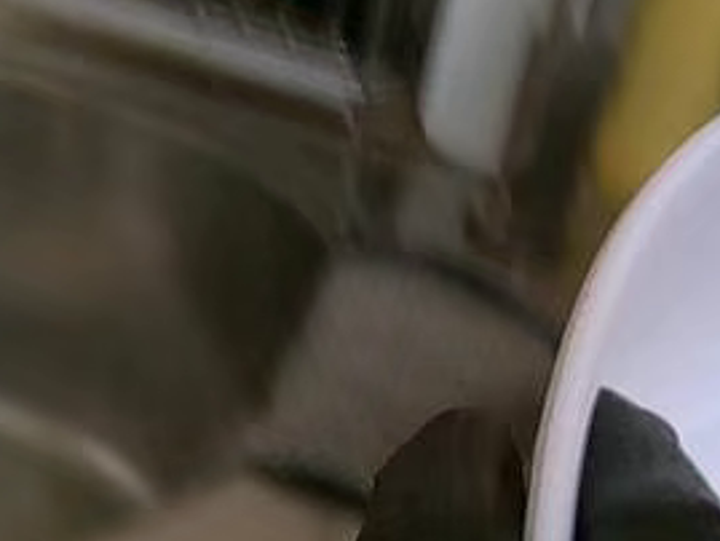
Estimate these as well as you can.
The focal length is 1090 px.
Looking at pixel [6, 488] and pixel [335, 269], the one further back is pixel [6, 488].
By my estimate, pixel [28, 36] is eighteen inches from the camera.
In this image, the depth of pixel [22, 84] is roughly seventeen inches.
